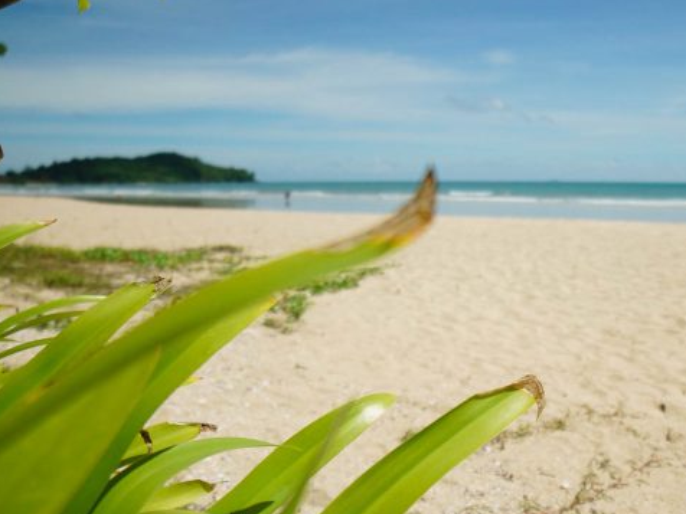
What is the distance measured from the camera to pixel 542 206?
28.8m

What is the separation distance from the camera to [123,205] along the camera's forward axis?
2592 cm

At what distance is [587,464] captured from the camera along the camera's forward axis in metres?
2.94

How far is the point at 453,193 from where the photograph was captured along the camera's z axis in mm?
45749

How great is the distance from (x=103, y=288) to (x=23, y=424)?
285 inches

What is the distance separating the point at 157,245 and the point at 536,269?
674 centimetres

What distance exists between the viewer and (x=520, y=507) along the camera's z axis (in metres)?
2.59

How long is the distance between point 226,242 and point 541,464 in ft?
34.4

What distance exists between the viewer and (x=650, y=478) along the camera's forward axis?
2757 millimetres

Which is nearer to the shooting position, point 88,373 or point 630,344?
point 88,373

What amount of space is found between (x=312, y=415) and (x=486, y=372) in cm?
129

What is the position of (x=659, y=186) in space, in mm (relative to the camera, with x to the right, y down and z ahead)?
(32240, -7209, 60564)

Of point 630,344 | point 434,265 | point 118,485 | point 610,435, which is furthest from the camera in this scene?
point 434,265

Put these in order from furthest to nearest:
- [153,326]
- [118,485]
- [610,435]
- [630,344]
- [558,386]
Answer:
[630,344]
[558,386]
[610,435]
[118,485]
[153,326]

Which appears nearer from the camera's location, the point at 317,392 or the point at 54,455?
the point at 54,455

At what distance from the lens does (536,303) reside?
6.60 metres

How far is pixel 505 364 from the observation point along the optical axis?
15.0 ft

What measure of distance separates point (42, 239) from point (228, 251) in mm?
4414

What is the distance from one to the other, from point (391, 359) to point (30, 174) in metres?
57.4

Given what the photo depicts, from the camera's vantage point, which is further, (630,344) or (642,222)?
(642,222)

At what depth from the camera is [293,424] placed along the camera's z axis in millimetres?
3707

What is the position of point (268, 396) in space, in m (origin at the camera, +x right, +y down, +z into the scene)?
(-0.37, 0.85, 4.16)

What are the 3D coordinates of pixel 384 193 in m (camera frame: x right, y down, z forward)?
(3.79, -4.70, 50.00)
